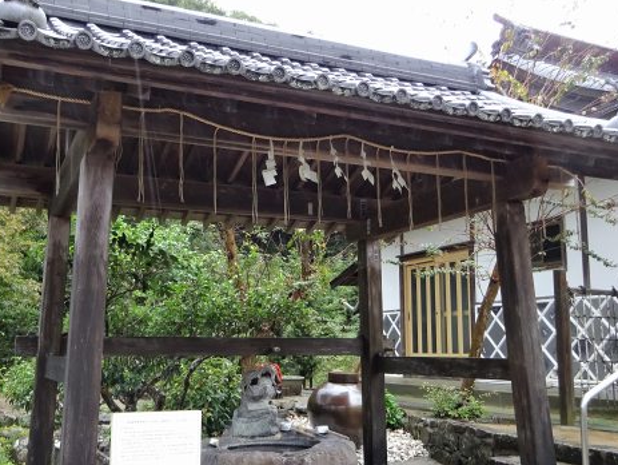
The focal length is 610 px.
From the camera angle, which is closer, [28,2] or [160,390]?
[28,2]

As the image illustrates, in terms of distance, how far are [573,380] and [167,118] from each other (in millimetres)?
7010

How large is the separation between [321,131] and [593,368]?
695 centimetres

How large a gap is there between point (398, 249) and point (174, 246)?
732 centimetres

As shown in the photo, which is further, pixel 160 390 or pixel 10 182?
pixel 160 390

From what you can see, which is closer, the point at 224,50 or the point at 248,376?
the point at 224,50

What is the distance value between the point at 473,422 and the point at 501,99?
15.3ft

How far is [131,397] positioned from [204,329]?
133 cm

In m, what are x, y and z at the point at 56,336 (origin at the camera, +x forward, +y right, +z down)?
(5.27, -2.24, 0.92)

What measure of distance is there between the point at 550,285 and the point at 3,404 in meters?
11.1

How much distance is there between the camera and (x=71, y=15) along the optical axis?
458 cm

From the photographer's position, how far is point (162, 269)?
8.94 m

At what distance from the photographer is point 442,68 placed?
6.54 meters

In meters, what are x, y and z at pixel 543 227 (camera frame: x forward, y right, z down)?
(10.69, 3.92, -0.06)

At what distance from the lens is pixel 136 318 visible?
27.4ft

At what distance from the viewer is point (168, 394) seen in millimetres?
8288

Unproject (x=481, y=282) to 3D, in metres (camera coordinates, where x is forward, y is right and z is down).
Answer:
(12.72, 3.45, 1.02)

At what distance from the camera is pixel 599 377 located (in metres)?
9.34

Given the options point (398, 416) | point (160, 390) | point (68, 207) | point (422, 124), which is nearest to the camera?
point (422, 124)

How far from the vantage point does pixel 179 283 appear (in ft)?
27.8

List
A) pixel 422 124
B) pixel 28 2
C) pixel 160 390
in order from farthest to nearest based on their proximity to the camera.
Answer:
pixel 160 390 → pixel 422 124 → pixel 28 2

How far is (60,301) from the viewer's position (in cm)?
539

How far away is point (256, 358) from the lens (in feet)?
32.3
